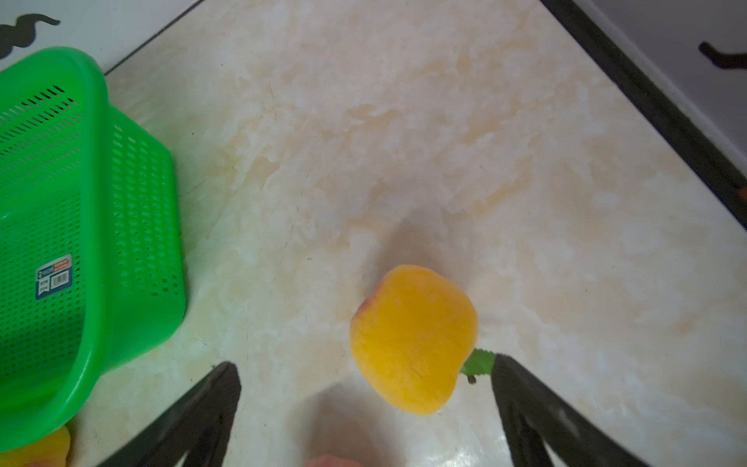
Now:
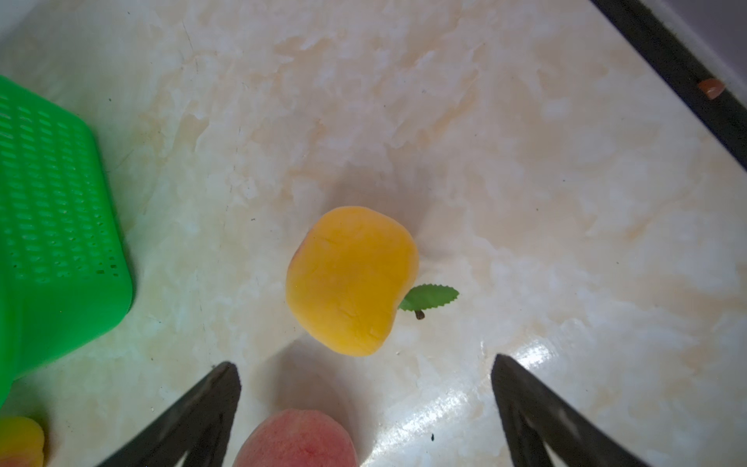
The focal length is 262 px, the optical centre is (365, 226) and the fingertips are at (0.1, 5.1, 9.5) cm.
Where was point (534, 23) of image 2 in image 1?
[587, 122]
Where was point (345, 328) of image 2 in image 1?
[413, 386]
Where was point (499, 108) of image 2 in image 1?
[551, 192]
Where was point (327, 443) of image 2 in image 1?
out of view
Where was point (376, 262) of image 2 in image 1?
[446, 327]
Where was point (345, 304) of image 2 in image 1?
[417, 363]
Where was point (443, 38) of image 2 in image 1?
[503, 124]
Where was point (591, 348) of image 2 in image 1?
[640, 438]
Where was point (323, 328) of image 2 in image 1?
[391, 382]
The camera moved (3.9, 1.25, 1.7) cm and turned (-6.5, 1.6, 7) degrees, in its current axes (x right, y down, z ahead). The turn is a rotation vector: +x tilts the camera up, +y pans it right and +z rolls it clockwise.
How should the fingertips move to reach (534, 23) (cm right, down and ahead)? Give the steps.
In image 1: (587, 122)
Lens distortion: small, but non-square pixels can throw off triangulation
Depth by eye ≈ 18.1 cm
Right of the camera ≈ 11.7 cm
Down from the camera ≈ -13.1 cm
Offset = (right, down, depth) - fingertips = (11.7, -13.1, 18.1) - (0.1, 5.1, 9.5) = (11.6, -18.2, 8.6) cm
If I closed now, would that point be between the fingertips? no
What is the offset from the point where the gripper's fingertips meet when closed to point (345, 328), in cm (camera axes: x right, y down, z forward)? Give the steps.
In image 1: (413, 386)
Lens distortion: small
Corrected for the turn = (413, 386) rotated by (6.5, -1.6, -7) degrees = (419, 341)
Parallax in x = 419 - 345 = 74 px
Pixels from centre = 419 - 365 = 54 px
Depth = (focal length * move right - pixels from centre * move ahead) / parallax = (262 * 3.9 - 54 * 1.7) / 74 = (1021.8 - 91.8) / 74 = 930 / 74 = 12.6 cm
Right of the camera ≈ -1.0 cm
Down from the camera ≈ 4.5 cm
Offset = (right, down, depth) - fingertips = (-1.0, 4.5, 12.6) - (0.1, 5.1, 9.5) = (-1.1, -0.6, 3.1) cm
If I closed now, would that point be between the fingertips? no
